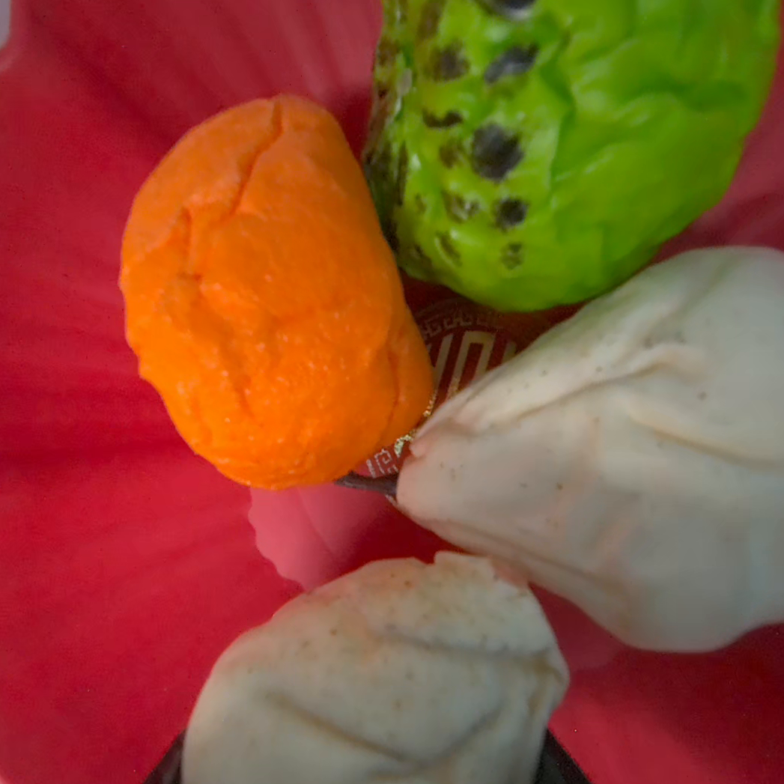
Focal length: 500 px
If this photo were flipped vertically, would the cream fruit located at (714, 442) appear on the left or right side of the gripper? right
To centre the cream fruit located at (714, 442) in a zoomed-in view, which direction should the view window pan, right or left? right
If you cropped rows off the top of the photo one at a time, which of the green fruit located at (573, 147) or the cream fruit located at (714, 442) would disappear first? the green fruit
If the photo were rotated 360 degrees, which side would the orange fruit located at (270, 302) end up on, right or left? left
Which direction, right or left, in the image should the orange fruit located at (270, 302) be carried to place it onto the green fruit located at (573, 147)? right
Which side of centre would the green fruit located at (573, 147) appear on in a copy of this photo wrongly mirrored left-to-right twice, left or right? right
